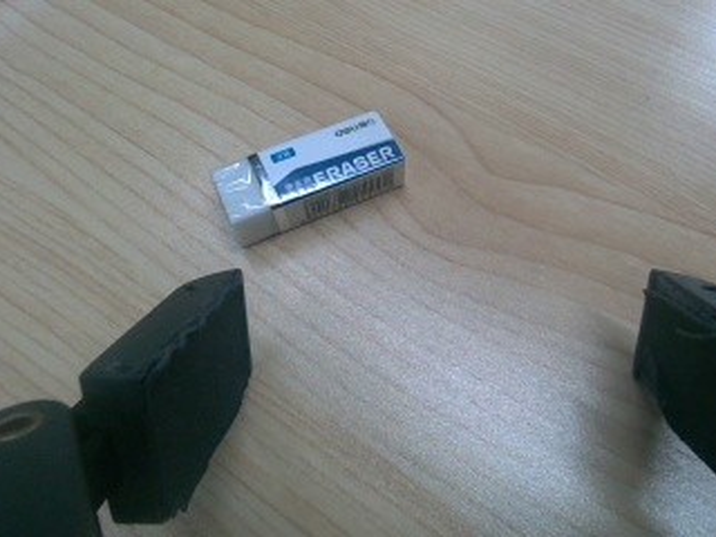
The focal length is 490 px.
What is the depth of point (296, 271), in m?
0.114
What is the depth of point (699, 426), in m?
0.074
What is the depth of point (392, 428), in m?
0.098
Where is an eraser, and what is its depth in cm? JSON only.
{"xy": [307, 177], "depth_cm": 11.5}
